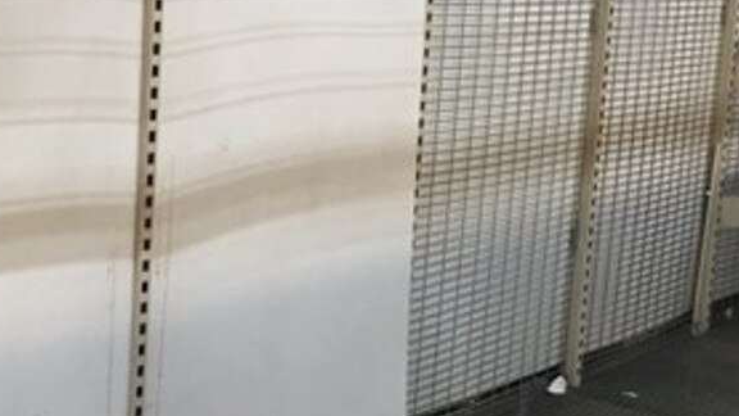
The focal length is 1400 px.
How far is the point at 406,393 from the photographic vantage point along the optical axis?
3202 millimetres

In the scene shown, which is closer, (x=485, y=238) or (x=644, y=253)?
(x=485, y=238)

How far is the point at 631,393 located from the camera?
3.92 meters

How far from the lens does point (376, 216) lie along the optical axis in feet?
9.72

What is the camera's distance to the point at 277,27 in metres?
2.61

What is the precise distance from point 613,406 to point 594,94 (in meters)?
0.83

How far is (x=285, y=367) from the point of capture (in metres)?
2.79

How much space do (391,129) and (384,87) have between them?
3.9 inches

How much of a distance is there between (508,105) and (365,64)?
69 cm

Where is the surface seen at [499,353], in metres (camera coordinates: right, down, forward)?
(0.33, 0.37, 3.63)

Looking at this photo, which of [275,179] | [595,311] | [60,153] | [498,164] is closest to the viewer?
[60,153]

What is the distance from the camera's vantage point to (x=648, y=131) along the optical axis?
165 inches

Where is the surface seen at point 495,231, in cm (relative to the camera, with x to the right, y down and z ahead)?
(31, 6, 352)

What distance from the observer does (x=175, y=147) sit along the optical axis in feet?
8.05

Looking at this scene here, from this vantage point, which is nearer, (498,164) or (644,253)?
(498,164)

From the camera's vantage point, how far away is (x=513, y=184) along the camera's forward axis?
3.54m

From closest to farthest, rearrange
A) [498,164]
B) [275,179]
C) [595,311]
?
[275,179] → [498,164] → [595,311]

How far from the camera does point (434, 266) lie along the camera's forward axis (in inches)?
130

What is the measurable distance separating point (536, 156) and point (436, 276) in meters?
0.49

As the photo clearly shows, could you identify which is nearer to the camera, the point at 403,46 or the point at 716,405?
the point at 403,46

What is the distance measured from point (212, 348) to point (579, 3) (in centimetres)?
158

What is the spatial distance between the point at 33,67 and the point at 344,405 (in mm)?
1128

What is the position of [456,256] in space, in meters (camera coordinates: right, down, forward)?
(0.20, 0.11, 3.38)
